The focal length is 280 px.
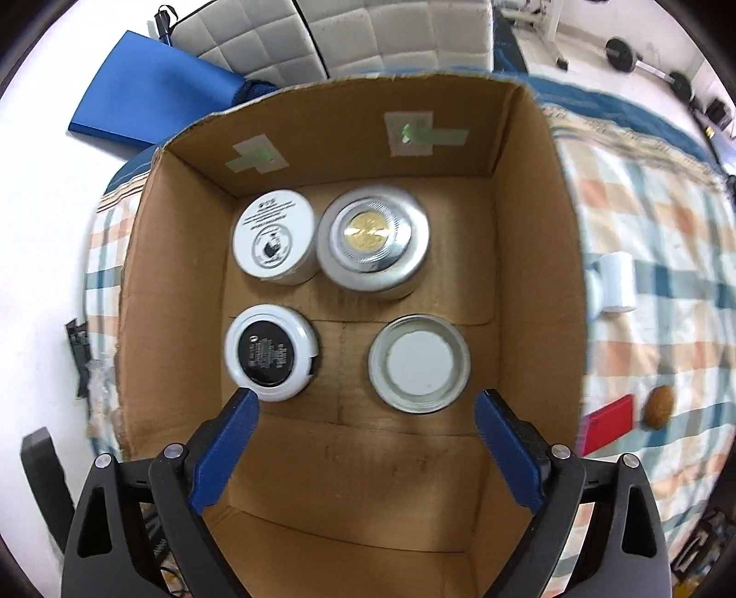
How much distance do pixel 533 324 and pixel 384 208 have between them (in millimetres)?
108

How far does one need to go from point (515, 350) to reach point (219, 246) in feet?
0.857

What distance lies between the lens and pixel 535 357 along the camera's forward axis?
13.1 cm

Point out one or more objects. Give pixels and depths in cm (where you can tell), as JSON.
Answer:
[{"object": "black-topped white jar", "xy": [270, 352], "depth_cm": 20.3}, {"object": "blue folder", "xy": [152, 106]}, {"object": "white cylinder", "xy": [618, 283]}, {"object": "white lid", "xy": [420, 363], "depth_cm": 18.5}, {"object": "white labelled jar", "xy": [274, 234], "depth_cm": 19.4}, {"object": "cardboard box", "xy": [528, 275], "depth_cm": 14.1}]

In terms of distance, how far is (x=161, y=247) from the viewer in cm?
17.1

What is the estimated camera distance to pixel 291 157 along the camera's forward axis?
19.6 cm

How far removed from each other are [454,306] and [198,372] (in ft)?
0.720

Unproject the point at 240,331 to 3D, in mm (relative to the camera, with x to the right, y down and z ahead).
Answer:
(-98, 15, 206)

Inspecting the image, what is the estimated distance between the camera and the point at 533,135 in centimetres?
10.7

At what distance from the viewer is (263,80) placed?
0.581 meters

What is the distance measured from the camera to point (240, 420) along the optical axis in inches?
3.66

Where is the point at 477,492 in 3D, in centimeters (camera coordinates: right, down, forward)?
(9.1, 14.6, 18.3)

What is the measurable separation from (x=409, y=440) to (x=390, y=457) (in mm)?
21

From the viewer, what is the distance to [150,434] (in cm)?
15.2

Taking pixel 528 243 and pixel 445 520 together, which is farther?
pixel 445 520

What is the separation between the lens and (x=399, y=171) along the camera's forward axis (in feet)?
0.695

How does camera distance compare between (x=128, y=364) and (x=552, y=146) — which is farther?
(x=128, y=364)

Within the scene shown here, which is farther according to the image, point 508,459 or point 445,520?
point 445,520
